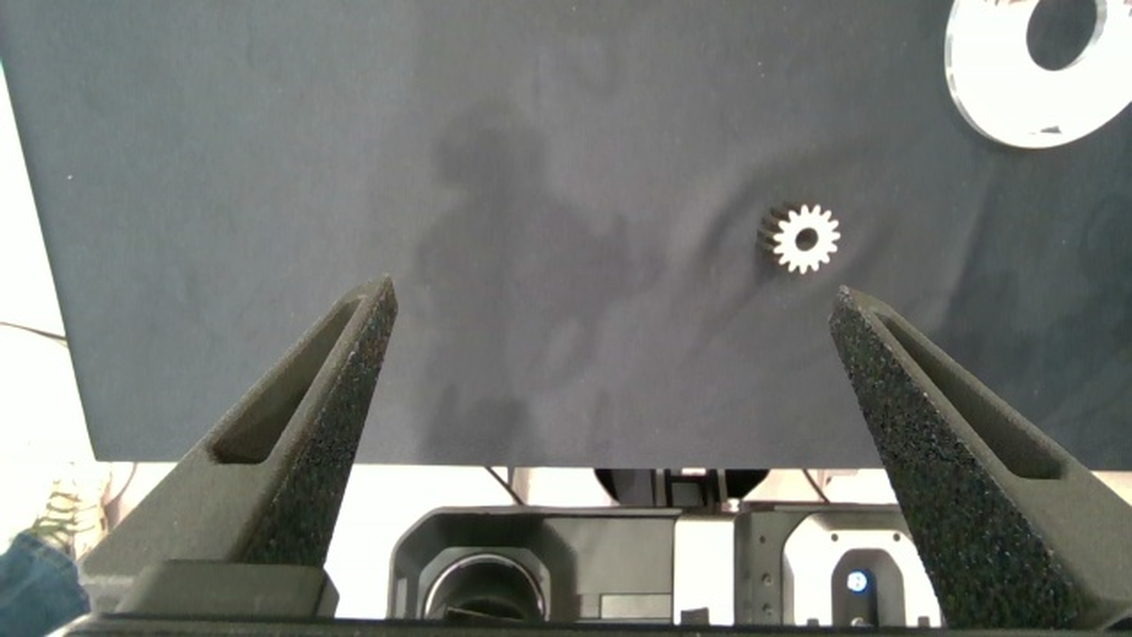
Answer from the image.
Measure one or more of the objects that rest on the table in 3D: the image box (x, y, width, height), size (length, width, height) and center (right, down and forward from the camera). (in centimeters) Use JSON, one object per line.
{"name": "small white gear", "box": [762, 205, 78, 69], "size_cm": [4.0, 3.9, 2.4], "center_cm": [14.4, -5.2, 35.8]}

